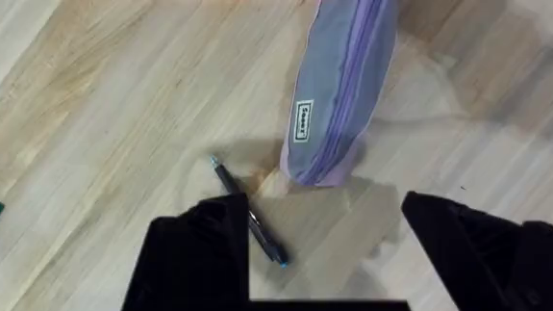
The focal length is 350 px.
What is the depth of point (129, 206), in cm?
40.5
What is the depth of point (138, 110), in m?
0.405
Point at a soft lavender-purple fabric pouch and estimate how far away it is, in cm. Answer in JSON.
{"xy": [340, 87], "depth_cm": 29.1}
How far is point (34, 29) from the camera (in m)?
0.418
